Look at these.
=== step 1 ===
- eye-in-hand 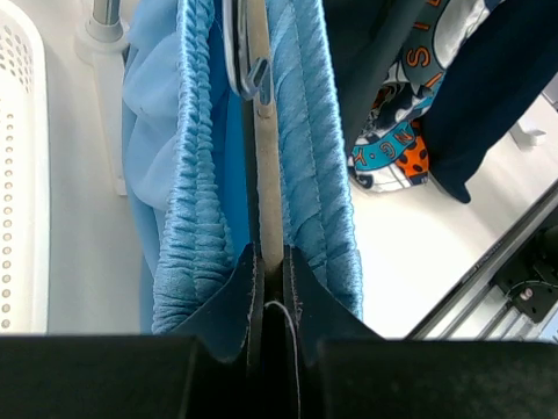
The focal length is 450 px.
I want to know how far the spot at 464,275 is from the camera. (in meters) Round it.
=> About 0.51 m.
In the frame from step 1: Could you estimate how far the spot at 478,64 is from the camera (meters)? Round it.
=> It's about 0.39 m away.
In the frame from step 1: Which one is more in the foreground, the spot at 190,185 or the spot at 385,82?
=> That's the spot at 190,185.
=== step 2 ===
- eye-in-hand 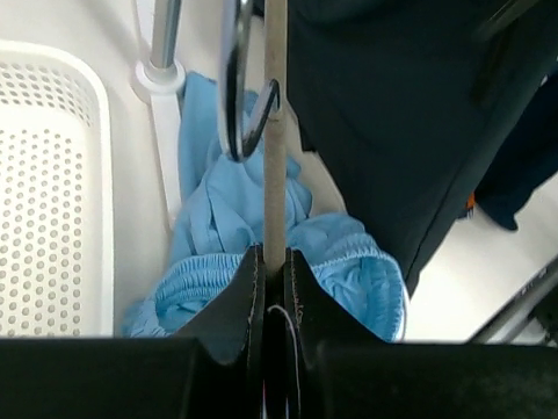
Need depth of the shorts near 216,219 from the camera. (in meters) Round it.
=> Maybe 0.43 m.
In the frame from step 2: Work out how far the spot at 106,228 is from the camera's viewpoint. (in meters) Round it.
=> 0.37 m from the camera.
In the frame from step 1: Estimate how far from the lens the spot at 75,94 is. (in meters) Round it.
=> Close to 0.45 m.
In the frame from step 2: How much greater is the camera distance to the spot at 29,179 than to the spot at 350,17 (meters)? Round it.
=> The spot at 29,179 sits 0.09 m further back.
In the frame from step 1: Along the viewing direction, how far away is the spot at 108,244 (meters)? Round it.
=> About 0.40 m from the camera.
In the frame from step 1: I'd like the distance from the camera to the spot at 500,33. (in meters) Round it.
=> 0.36 m from the camera.
